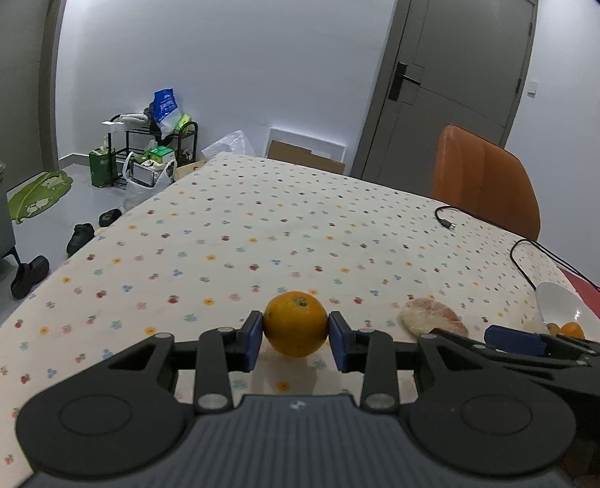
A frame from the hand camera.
How much more depth does pixel (106, 93) have than pixel (531, 204)? Answer in a sentence.
With pixel (531, 204) set to zero depth, pixel (106, 93) sits at 0.93 m.
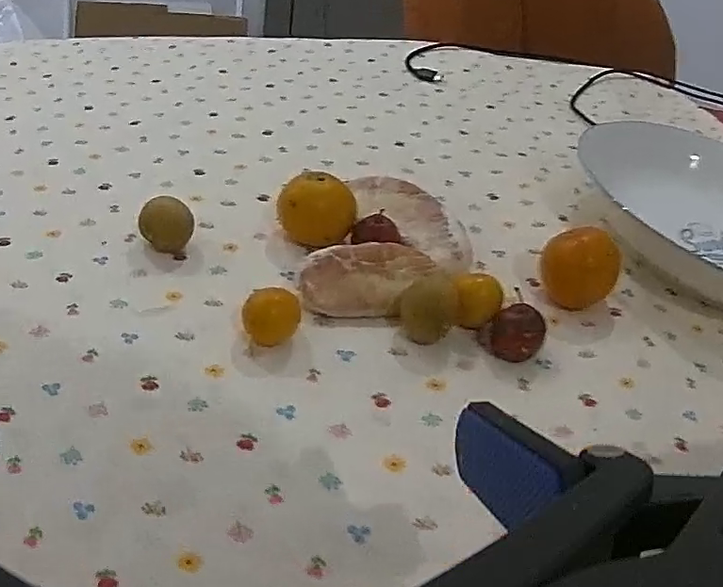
How much more depth does pixel (157, 213) have than pixel (218, 416)? Answer in a sentence.
With pixel (218, 416) set to zero depth, pixel (157, 213) sits at 0.07 m.
